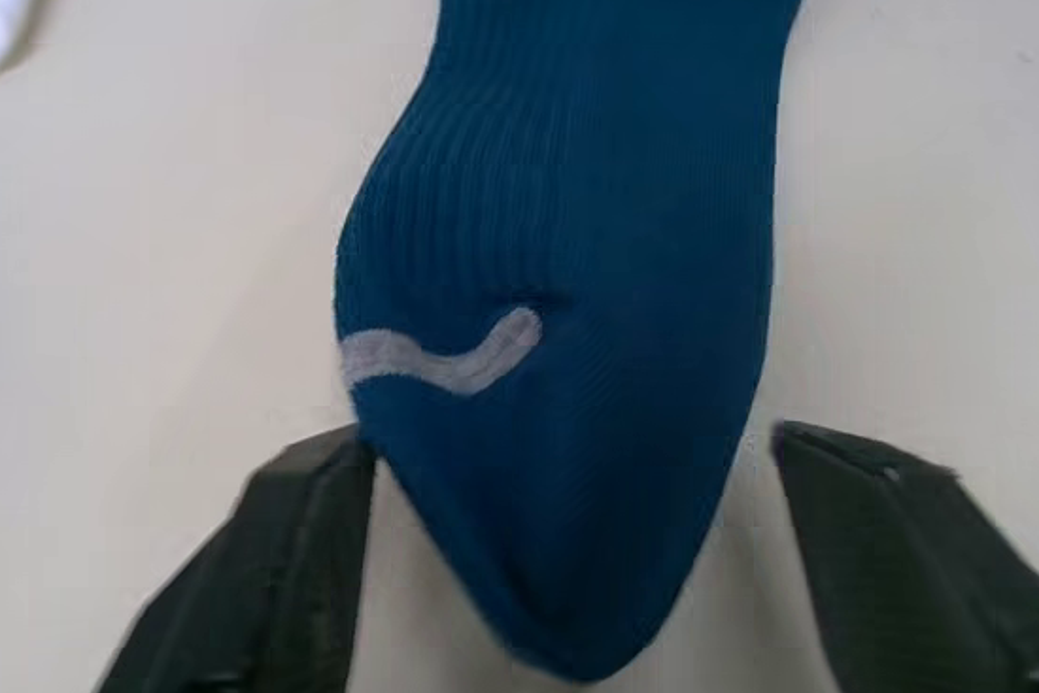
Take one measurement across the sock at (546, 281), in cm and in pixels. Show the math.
True size ~ 7.0 cm
Endpoints: (338, 253), (768, 311)
Apparent size = sqrt((768 - 338)**2 + (311 - 253)**2) = 434 px
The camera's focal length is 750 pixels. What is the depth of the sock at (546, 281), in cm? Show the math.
Distance from the camera = focal length * true size / apparent size = 750 * 7.0 / 434 = 12.1 cm
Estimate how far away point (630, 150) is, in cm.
12.8
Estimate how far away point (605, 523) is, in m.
0.092
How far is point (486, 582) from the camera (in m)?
0.084
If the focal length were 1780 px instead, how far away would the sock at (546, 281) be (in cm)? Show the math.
Distance from the camera = focal length * true size / apparent size = 1780 * 7.0 / 434 = 28.7 cm
